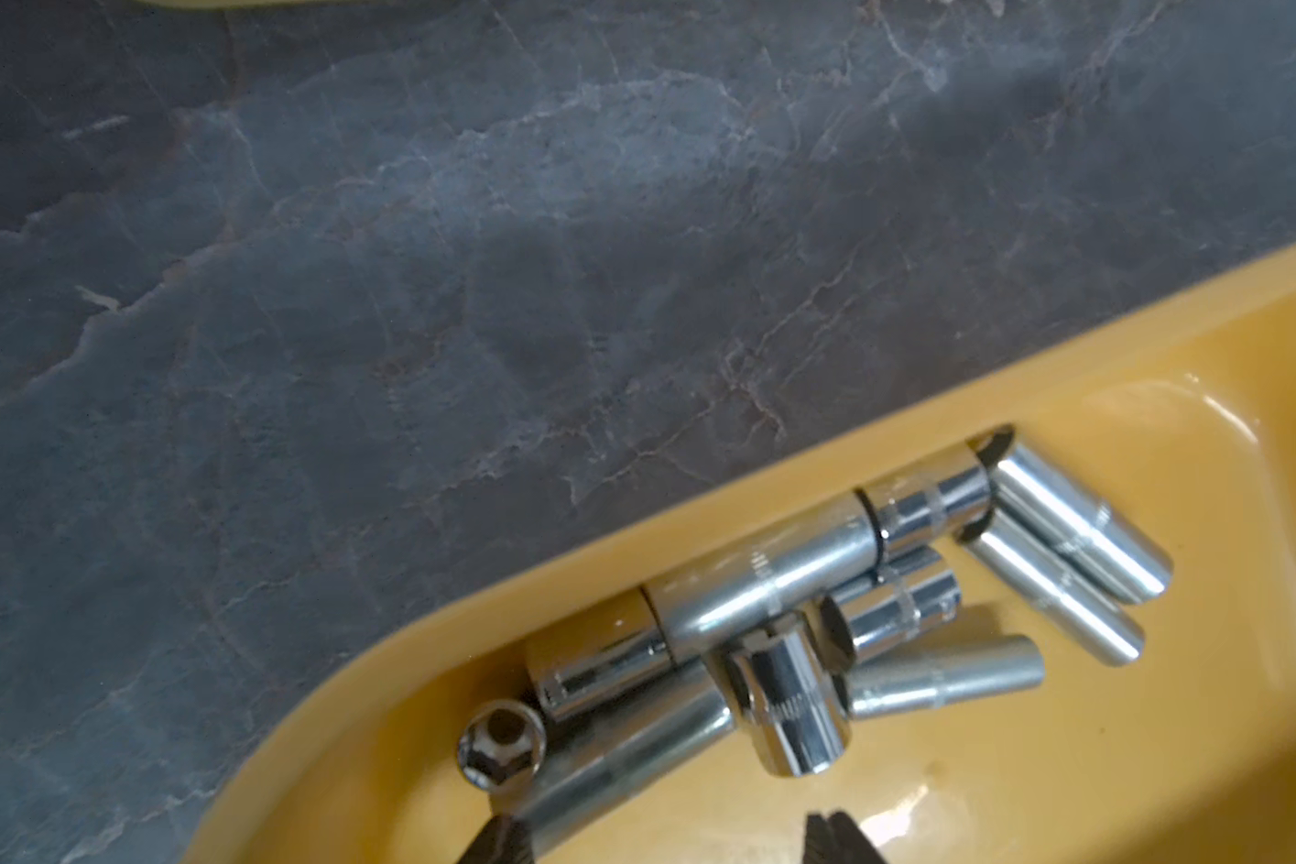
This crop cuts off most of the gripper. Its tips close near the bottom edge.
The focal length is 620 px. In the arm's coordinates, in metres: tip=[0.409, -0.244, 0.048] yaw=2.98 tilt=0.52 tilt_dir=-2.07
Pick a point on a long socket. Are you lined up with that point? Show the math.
Long socket: at (630, 753)
Where the gripper would land: (646, 786)
Gap right in the picture ≈ -0.003 m
Gap up in the picture ≈ 0.007 m
Picture right, in the arm's axes = (cos(yaw), sin(yaw)) = (cos(2.98), sin(2.98)) = (-0.987, 0.161)
Picture up, in the arm's axes = (-sin(yaw), cos(yaw)) = (-0.161, -0.987)
Move = gap right * picture right + gap up * picture up = -0.003 * (-0.987, 0.161) + 0.007 * (-0.161, -0.987) = (0.002, -0.007) m
Goal = tip + move = (0.409, -0.244) + (0.002, -0.007) = (0.411, -0.251) m
Distance to move = sqrt(0.002^2 + (-0.007)^2) = 0.007 m
Lined up (within 0.02 m)? 0.007 < 0.02, so yes
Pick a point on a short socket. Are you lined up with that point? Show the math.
Short socket: at (792, 705)
Where the gripper would land: (646, 786)
Gap right in the picture ≈ 0.028 m
Gap up in the picture ≈ 0.013 m
Picture right, in the arm's axes = (cos(yaw), sin(yaw)) = (cos(2.98), sin(2.98)) = (-0.987, 0.161)
Picture up, in the arm's axes = (-sin(yaw), cos(yaw)) = (-0.161, -0.987)
Move = gap right * picture right + gap up * picture up = 0.028 * (-0.987, 0.161) + 0.013 * (-0.161, -0.987) = (-0.030, -0.008) m
Goal = tip + move = (0.409, -0.244) + (-0.030, -0.008) = (0.379, -0.252) m
Distance to move = sqrt((-0.030)^2 + (-0.008)^2) = 0.031 m
Lined up (within 0.02 m)? 0.031 >= 0.02, so no
